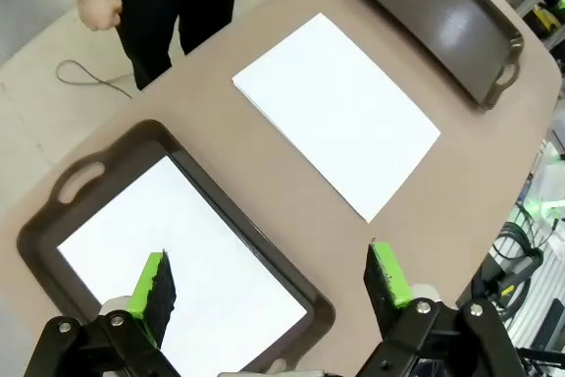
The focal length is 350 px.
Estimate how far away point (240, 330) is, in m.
0.441
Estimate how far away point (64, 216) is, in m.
0.459
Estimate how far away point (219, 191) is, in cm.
47.8
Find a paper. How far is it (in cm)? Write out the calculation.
Location: (320, 89)
Edges: (277, 45), (405, 178)
Apparent size = √((405 − 277)² + (178 − 45)²) = 185 px
Actual size ≈ 29.9 cm
Distance = focal length × actual size / apparent size = 350 × 29.9 / 185 = 56.6 cm
